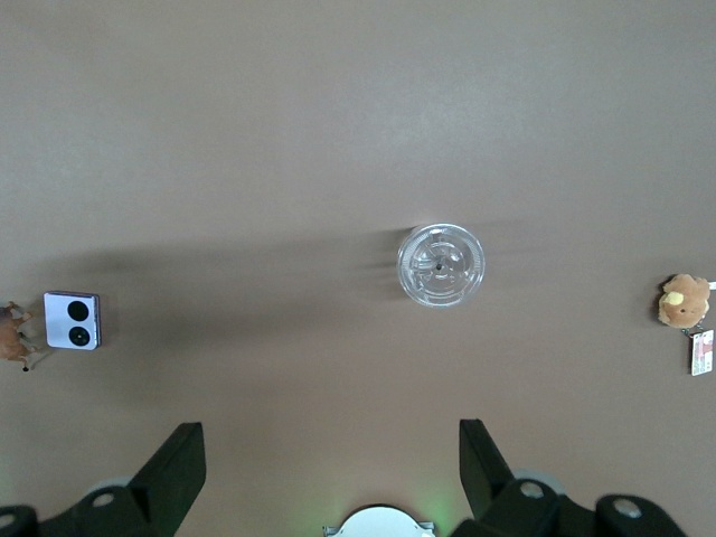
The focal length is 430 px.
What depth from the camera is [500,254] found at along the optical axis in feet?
2.043

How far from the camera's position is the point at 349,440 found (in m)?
0.696

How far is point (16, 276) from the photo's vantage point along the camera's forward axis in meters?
0.642

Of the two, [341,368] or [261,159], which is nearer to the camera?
[261,159]

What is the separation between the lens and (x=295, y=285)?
2.093 ft

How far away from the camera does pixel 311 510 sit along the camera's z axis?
0.727 meters

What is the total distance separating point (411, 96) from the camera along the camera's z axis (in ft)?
1.889

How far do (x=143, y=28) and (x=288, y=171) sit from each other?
261 millimetres

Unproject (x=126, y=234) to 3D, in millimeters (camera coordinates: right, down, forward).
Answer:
(-340, -52, 625)

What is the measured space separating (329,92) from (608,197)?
1.351 feet

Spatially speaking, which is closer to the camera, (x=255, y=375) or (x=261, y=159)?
(x=261, y=159)

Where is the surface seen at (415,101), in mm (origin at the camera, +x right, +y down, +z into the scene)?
(73, -226, 577)

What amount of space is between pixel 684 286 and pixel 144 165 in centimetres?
77.9

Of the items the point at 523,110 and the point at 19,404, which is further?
the point at 19,404

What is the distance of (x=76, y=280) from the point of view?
642 millimetres

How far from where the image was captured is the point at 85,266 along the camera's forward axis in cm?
63.7

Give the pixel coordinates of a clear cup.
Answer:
(442, 265)

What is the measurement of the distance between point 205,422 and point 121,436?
14.5 centimetres
